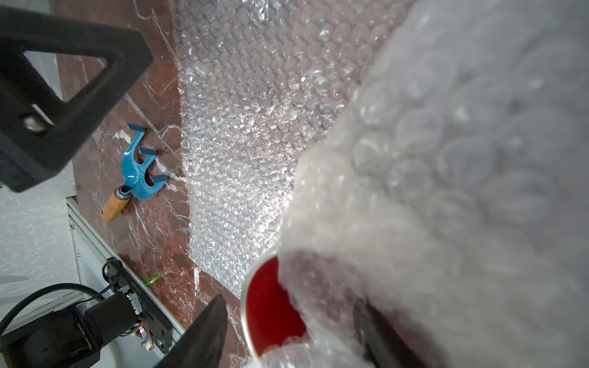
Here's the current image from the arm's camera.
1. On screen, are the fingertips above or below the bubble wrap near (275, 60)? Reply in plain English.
The fingertips appear below the bubble wrap near (275, 60) in the frame.
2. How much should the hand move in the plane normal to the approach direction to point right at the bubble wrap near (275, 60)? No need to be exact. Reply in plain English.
The alignment correction needed for the bubble wrap near (275, 60) in gripper coordinates is 1 centimeter left and 10 centimeters up.
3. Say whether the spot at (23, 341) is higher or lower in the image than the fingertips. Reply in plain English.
In the image, the spot at (23, 341) appears lower than the fingertips.
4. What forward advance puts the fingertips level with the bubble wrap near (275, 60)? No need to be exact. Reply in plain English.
To be level with the bubble wrap near (275, 60), the gripper must still advance 11 centimeters.
